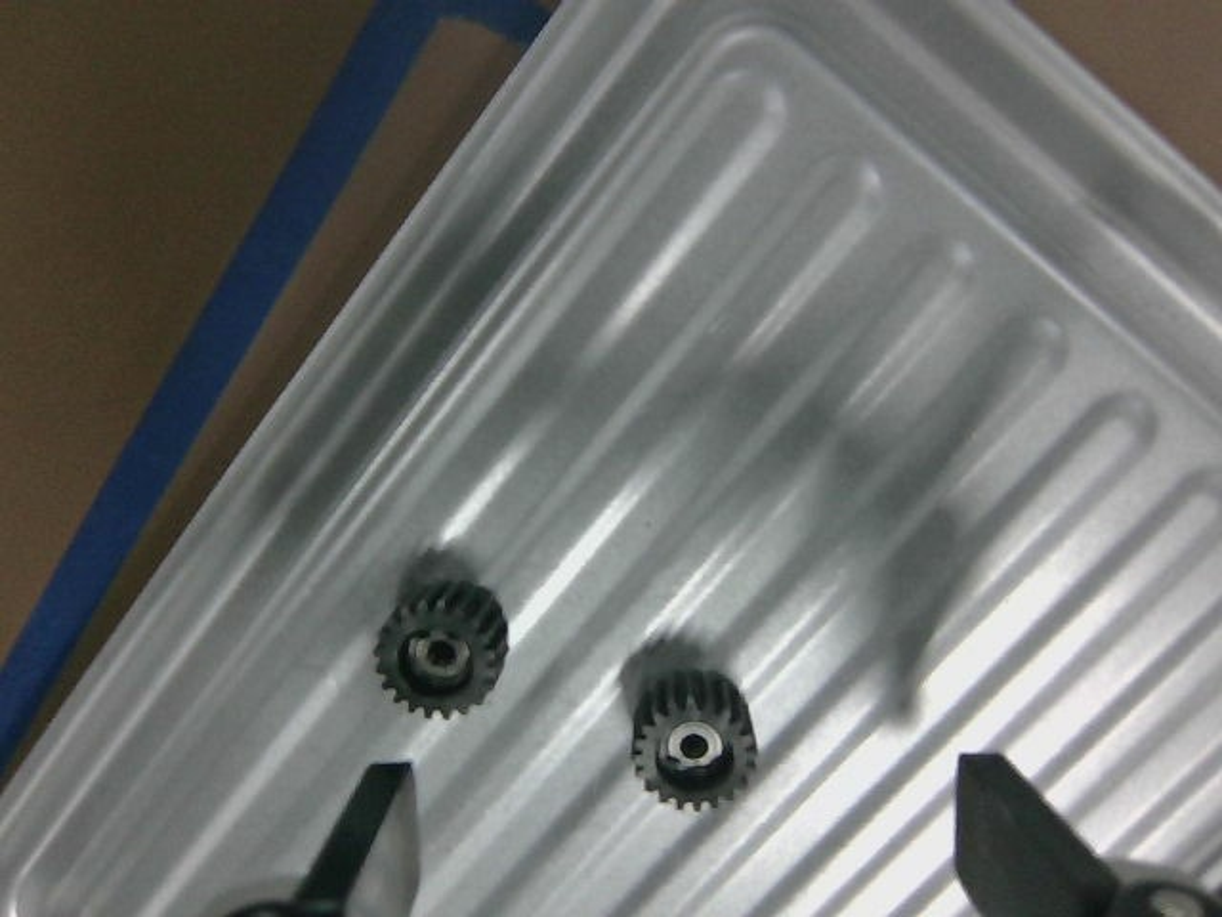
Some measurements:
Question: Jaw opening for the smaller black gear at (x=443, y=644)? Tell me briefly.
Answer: Around 2.1 centimetres across.

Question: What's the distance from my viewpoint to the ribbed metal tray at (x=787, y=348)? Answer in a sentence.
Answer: I'd say 14.9 centimetres.

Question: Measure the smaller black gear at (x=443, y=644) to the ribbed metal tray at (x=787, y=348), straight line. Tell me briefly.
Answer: Approximately 7.8 centimetres.

